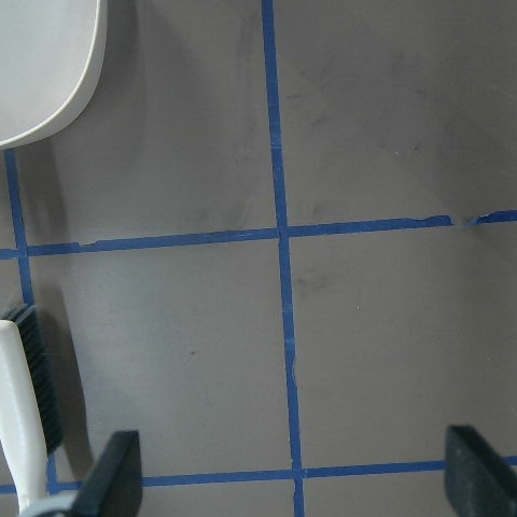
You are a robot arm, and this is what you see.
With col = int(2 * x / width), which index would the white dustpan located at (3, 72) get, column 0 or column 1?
Column 0
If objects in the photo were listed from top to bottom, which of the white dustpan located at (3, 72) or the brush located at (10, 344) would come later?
The brush
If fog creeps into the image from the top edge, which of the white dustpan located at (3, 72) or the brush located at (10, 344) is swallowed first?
The white dustpan
